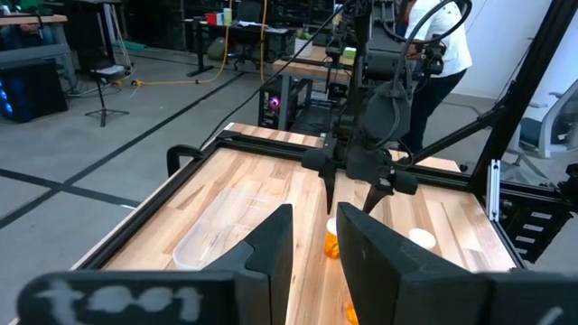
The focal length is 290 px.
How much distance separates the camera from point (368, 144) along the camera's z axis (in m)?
0.407

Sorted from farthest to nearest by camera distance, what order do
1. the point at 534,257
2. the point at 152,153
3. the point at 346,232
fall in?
the point at 152,153 > the point at 534,257 > the point at 346,232

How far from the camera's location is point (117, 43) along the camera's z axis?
4.622 metres

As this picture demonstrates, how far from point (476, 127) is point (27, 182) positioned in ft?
8.539

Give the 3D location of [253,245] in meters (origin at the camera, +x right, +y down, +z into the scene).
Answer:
(-0.009, 0.020, 0.073)

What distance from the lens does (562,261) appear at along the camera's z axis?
5.867ft

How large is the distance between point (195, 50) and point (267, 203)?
17.762 ft

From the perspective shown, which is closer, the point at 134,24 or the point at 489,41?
the point at 489,41

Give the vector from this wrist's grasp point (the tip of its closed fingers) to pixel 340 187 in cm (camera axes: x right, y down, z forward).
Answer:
(11.8, 3.8, 64.5)

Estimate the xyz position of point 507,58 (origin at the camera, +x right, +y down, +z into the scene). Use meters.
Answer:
(2.810, -1.393, 3.761)

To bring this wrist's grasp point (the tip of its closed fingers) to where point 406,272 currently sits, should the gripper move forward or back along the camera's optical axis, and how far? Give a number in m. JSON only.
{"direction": "back", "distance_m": 0.050}

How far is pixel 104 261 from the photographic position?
0.477 meters

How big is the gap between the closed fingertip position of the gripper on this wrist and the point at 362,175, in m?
0.329

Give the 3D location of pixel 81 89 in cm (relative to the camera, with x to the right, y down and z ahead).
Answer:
(-258.7, -93.2, 357.6)

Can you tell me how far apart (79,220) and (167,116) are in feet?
5.682

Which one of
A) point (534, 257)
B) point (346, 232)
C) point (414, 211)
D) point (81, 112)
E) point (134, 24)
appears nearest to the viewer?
point (346, 232)

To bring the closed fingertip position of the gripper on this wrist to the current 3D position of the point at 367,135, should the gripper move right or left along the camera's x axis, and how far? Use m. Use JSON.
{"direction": "right", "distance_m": 0.093}

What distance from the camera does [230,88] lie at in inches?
168.01

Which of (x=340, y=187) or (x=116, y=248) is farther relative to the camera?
(x=340, y=187)

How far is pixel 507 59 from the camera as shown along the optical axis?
12.358 ft

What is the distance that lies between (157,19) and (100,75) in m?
2.165

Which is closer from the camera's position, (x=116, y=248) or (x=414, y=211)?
(x=116, y=248)

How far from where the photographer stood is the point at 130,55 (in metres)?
5.206

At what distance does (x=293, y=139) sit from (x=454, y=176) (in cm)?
48.8

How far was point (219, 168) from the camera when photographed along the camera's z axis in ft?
2.548

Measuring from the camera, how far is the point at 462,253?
0.583 metres

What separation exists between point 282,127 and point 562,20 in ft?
6.595
